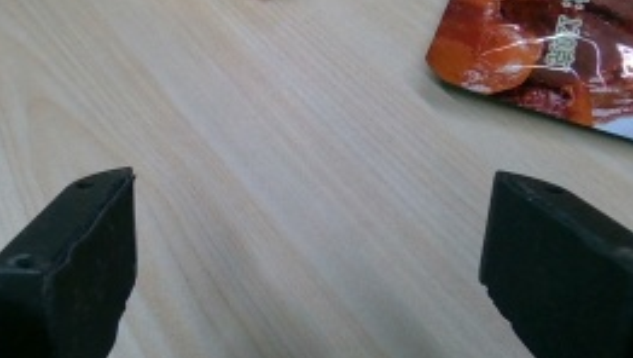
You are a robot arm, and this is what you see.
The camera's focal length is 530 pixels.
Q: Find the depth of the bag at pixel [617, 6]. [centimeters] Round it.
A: That's 17 cm.
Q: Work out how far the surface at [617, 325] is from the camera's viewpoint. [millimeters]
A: 71 mm from the camera.
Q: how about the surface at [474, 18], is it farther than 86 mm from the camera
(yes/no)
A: Yes.
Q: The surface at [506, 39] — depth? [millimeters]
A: Roughly 167 mm from the viewpoint.
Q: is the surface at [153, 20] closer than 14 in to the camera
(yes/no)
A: Yes.
